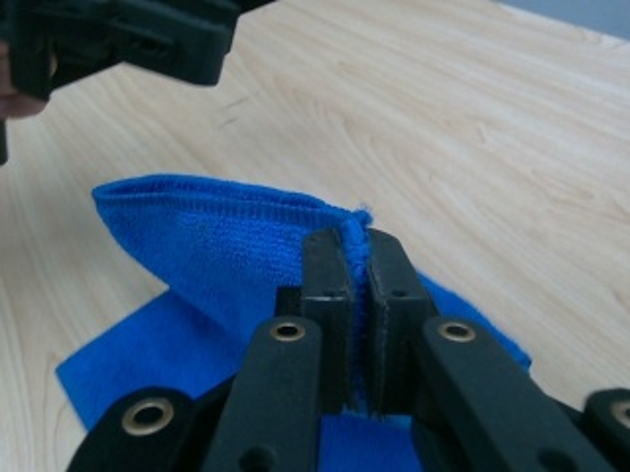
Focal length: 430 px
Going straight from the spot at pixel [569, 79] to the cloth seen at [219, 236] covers 33.0cm.
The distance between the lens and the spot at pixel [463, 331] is 6.8cm.
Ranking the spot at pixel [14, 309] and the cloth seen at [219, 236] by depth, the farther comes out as the spot at pixel [14, 309].
